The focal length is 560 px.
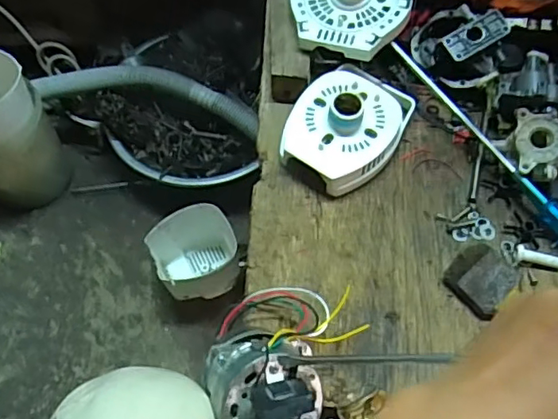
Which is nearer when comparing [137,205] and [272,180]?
[272,180]

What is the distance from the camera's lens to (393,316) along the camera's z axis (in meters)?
0.477

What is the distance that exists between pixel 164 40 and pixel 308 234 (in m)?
0.529

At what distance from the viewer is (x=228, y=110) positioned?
2.655ft

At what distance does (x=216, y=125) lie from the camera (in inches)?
32.50

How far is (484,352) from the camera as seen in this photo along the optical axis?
261mm

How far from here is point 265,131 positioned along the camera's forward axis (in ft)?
1.851

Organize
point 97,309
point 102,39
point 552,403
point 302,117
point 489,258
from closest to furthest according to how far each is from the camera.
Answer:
point 552,403 → point 489,258 → point 302,117 → point 97,309 → point 102,39

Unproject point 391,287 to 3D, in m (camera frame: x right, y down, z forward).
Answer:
(0.099, 0.069, 0.490)

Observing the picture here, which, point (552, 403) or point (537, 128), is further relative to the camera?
point (537, 128)

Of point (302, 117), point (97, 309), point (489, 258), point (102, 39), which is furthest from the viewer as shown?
point (102, 39)

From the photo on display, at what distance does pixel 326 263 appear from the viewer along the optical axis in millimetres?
502

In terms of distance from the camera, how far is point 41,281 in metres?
0.841

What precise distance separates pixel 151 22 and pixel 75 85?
0.188 meters

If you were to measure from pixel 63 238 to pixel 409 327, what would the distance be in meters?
0.600

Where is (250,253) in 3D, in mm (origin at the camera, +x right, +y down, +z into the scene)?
(-25, 39, 504)

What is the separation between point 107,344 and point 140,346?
4.6 centimetres

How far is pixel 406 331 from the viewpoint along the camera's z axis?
47.2cm

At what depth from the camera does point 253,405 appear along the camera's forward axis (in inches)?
14.69

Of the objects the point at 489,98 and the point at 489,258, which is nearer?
the point at 489,258

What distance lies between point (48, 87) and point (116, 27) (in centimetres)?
16.8

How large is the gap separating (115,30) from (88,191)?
26.7 centimetres

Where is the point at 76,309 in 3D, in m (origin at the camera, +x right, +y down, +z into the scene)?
(-0.295, 0.146, 0.821)
